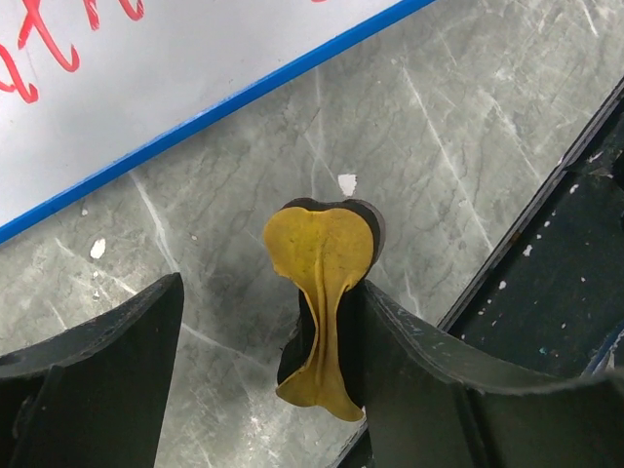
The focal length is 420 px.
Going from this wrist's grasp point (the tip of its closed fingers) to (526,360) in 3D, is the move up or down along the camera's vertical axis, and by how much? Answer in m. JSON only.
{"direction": "down", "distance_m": 0.040}

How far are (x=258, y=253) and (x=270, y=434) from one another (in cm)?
7.6

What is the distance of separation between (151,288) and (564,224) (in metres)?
0.19

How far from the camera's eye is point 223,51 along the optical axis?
120mm

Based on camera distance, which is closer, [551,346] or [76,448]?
[76,448]

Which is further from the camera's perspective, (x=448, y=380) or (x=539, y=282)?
(x=539, y=282)

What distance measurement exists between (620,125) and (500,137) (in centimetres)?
6.5

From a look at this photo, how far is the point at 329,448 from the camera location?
181mm

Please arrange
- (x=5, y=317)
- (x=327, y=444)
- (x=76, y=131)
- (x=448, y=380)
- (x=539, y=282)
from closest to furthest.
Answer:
(x=448, y=380) → (x=76, y=131) → (x=5, y=317) → (x=327, y=444) → (x=539, y=282)

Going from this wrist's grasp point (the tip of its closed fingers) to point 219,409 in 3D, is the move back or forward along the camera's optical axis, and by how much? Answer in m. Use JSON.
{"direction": "forward", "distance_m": 0.023}

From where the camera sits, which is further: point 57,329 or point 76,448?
point 57,329

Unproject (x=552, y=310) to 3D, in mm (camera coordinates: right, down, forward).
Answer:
(112, 36, 202)

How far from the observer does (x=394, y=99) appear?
7.48 inches

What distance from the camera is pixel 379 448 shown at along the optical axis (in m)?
0.11

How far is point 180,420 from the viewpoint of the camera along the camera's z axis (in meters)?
0.17

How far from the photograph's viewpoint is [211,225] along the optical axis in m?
0.17

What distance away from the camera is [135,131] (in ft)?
0.42

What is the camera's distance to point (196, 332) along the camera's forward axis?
0.558ft

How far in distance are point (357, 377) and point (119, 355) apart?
0.256 ft

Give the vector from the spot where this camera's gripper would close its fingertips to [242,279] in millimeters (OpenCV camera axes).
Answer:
(-14, 0, 26)

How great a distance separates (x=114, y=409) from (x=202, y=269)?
0.290 ft

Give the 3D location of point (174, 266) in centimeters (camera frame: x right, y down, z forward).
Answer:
(-5.7, 1.3, 16.9)

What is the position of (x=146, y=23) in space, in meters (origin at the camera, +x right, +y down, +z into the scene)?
(-0.044, -0.055, 0.108)

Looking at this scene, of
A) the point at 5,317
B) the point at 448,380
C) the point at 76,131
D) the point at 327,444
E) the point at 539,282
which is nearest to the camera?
the point at 448,380

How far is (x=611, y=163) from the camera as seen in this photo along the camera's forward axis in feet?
0.69

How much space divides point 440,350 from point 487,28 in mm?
174

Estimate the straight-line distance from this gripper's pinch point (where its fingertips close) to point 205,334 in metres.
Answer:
0.04
